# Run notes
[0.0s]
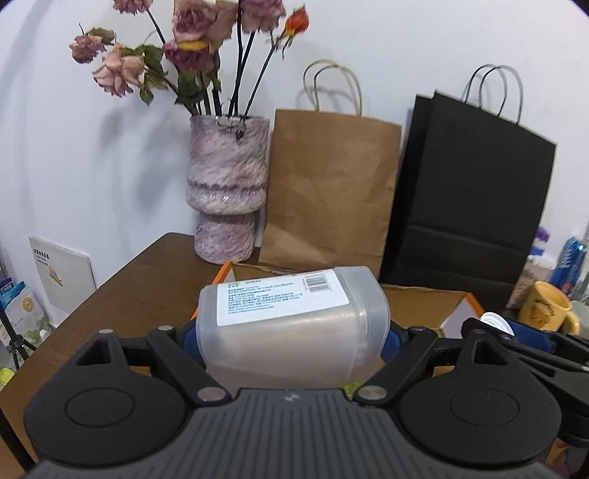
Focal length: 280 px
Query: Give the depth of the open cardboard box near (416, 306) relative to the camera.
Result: Roughly 0.338 m from the viewpoint.
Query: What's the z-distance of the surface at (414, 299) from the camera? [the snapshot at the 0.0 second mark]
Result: Its depth is about 0.333 m.
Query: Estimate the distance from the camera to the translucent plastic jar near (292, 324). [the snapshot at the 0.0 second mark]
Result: I'd say 0.098 m.
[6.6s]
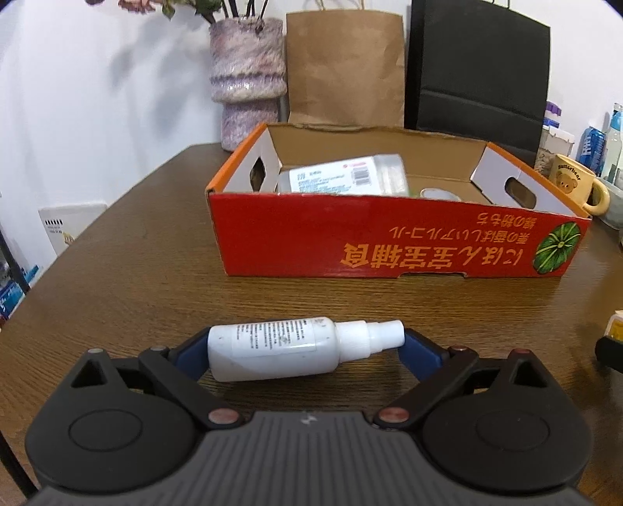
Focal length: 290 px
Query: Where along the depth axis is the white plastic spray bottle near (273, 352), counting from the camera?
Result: It's about 0.120 m away.
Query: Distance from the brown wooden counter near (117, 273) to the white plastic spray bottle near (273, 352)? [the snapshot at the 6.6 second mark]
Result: Around 0.187 m, point to point.
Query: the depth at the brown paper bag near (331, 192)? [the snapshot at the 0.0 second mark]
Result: Somewhere near 0.420 m.
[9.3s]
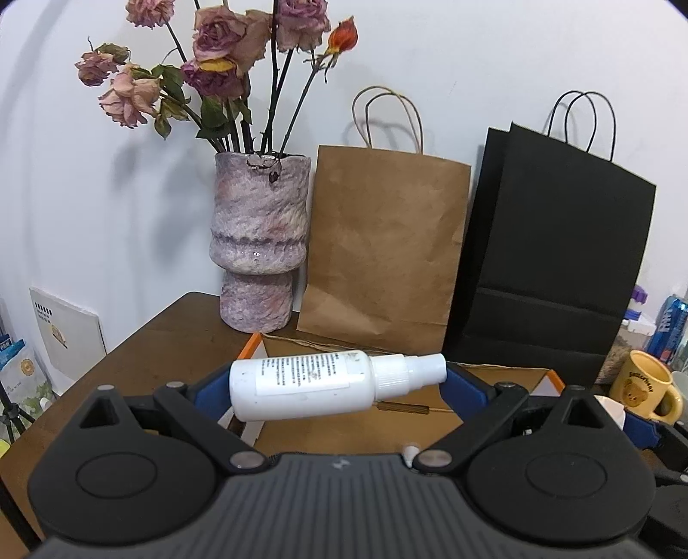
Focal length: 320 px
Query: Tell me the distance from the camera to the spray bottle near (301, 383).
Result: Somewhere near 0.120 m.
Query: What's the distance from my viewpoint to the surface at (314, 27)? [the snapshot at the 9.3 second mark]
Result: About 0.222 m.
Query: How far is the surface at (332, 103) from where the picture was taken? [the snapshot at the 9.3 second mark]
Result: It's 0.408 m away.
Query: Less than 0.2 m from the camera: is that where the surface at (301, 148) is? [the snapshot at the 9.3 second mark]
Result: nope
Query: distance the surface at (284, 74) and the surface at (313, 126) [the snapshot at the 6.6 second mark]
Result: The distance is about 0.169 m.
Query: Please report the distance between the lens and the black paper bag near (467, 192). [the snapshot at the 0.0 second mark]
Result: I'd say 0.340 m.
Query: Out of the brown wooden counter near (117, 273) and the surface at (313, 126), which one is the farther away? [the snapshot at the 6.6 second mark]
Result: The surface at (313, 126) is farther.
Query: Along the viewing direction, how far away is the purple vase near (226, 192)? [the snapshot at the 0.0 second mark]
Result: Roughly 0.388 m.
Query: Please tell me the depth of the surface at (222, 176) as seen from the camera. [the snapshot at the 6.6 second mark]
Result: I'd estimate 0.191 m.
